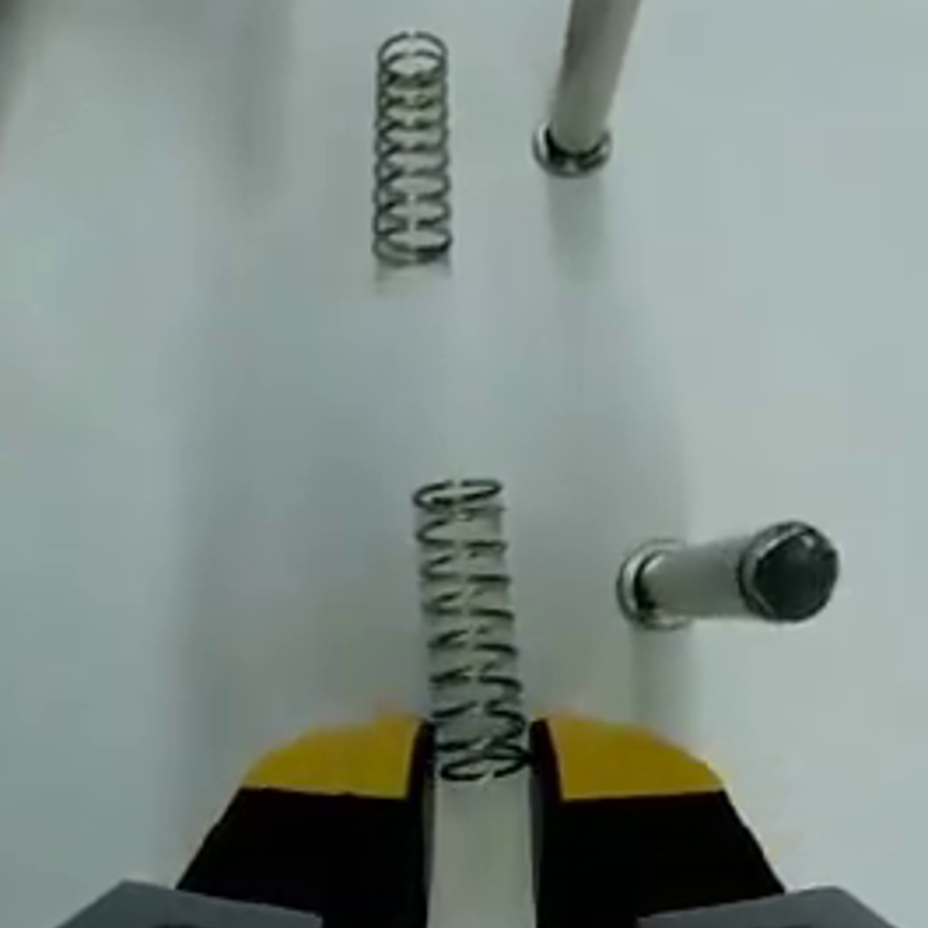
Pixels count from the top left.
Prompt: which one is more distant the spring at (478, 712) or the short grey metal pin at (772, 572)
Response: The spring.

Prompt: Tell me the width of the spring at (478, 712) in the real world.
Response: 1.5 centimetres.

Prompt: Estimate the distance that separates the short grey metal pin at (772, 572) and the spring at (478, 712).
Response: 6.7 centimetres.

